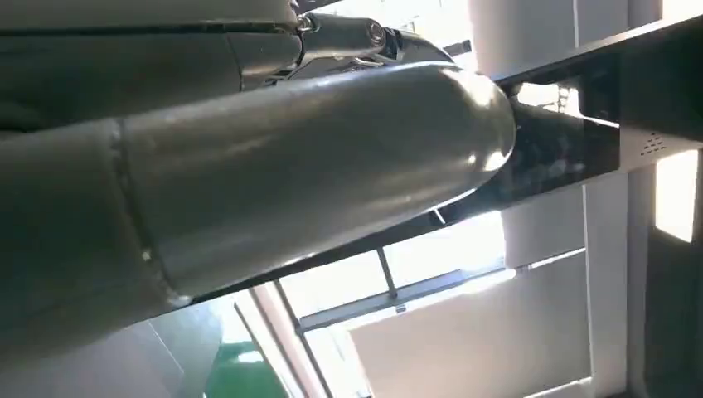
how far the dark beam at (573, 140) from the point at (665, 303)
[A] 2.40 m
[B] 5.07 m
A
0.91 m: is the point at (665, 303) farther than that from the camera?
[A] Yes
[B] No
A
how far away is the dark beam at (573, 140) from the camera in this shot
[A] 1.65 m
[B] 3.45 m
[C] 0.79 m
[D] 0.38 m
D
The point at (453, 332) and the point at (474, 289): distance?
[A] 0.56 m
[B] 0.33 m
[C] 0.20 m
[D] 0.12 m
B
